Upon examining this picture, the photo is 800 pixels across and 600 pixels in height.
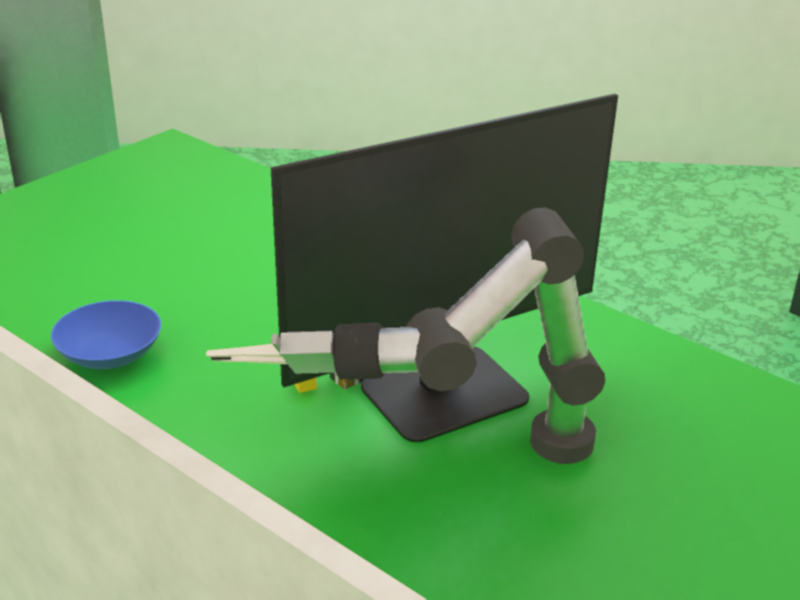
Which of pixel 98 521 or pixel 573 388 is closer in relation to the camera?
pixel 98 521

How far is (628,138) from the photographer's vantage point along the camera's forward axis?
4.063 metres

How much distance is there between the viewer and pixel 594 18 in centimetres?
382.7

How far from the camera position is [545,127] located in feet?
4.903

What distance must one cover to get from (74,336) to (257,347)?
0.548 m

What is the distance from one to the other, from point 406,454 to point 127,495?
0.760 meters

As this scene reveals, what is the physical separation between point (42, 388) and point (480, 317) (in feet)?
1.954

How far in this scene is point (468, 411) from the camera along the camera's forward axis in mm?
1606

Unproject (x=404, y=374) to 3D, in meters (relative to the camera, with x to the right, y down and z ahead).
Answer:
(0.007, 0.116, 1.682)

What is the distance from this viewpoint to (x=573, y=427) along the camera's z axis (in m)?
1.512

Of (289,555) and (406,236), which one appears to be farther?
(406,236)

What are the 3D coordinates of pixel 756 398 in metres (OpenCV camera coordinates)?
(0.547, 0.151, 1.662)

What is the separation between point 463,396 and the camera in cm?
163.7

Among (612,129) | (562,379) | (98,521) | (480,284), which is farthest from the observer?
(612,129)

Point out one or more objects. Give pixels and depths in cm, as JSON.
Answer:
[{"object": "bowl", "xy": [106, 333], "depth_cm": 176.7}]

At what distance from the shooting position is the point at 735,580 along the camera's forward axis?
1345 mm

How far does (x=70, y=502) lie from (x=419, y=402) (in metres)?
0.794

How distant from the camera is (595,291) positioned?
3309mm
